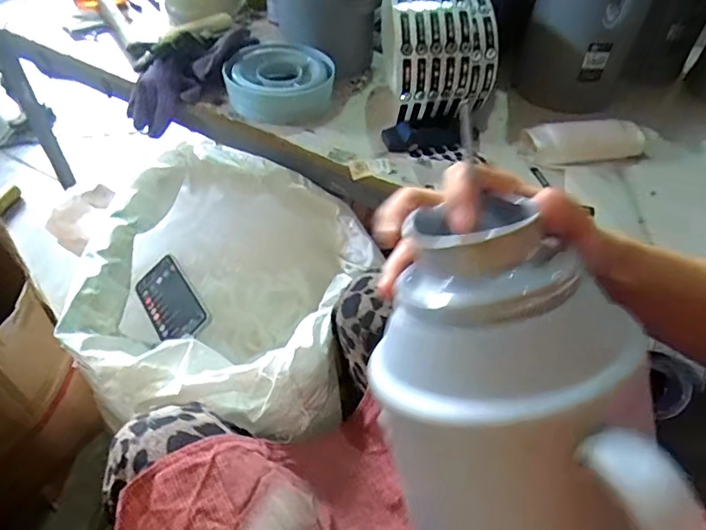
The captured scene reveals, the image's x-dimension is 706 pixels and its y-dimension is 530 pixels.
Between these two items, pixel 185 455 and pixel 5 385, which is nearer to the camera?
pixel 185 455

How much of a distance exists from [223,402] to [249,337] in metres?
0.160

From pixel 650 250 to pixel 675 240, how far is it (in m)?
0.313

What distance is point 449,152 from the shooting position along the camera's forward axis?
2.175ft

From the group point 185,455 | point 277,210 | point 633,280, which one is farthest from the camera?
point 277,210

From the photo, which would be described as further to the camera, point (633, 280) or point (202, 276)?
point (202, 276)

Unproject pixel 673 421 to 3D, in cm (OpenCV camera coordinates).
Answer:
(63.8, 31.1, 98.9)

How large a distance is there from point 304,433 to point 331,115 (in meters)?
0.436

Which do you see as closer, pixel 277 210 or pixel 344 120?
pixel 344 120

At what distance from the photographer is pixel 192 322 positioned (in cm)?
63.4

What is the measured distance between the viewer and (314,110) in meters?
0.697

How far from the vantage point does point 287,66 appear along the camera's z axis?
733 mm

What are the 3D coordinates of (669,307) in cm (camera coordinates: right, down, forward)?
(22.6, 3.0, 35.6)

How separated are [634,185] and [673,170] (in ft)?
0.292

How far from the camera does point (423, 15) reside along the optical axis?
613 mm

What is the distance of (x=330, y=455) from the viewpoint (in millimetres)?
545

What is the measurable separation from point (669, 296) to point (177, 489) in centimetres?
39.3

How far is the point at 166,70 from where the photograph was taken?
0.710 m

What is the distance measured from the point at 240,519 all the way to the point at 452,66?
1.838 feet

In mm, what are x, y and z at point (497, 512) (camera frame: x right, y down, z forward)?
(78, 133, 267)

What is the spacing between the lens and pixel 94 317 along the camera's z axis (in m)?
0.534

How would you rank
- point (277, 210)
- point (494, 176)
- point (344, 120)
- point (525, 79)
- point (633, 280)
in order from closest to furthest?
point (494, 176)
point (633, 280)
point (344, 120)
point (277, 210)
point (525, 79)

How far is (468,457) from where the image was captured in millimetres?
270
